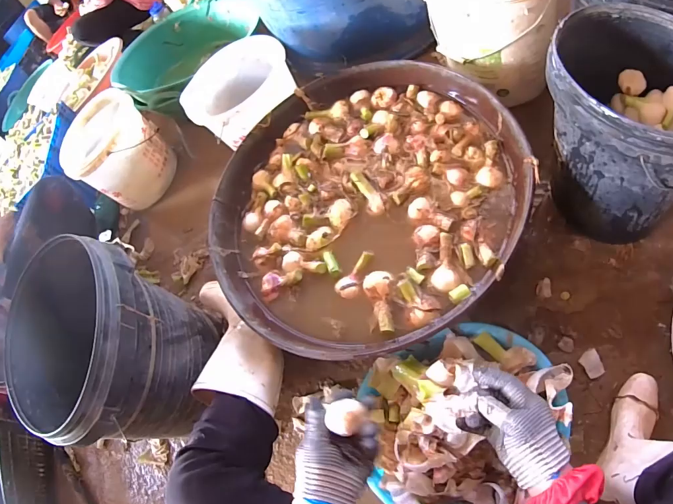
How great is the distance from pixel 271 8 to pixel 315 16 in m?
0.119

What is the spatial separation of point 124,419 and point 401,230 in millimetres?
575

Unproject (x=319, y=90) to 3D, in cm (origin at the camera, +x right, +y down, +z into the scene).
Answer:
(-4.5, -35.9, 86.9)

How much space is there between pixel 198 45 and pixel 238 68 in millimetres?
535

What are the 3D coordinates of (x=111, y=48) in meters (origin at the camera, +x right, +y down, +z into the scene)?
(-1.101, -0.917, 1.544)

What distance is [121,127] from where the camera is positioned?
0.967m

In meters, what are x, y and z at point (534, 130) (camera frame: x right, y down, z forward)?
(0.597, -0.365, 1.100)

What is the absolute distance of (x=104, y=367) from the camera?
50.8cm

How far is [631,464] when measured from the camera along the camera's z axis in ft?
1.353

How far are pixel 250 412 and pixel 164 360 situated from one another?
170 mm

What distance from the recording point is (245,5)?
1.283 m

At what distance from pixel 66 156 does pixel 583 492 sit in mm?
1346

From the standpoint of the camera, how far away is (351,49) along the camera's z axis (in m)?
1.005

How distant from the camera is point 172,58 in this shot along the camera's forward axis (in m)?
1.336

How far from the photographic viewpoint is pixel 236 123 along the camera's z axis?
862 mm

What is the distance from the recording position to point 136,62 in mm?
1267

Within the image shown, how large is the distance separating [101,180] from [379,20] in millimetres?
878

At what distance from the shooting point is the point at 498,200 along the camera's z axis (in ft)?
2.155
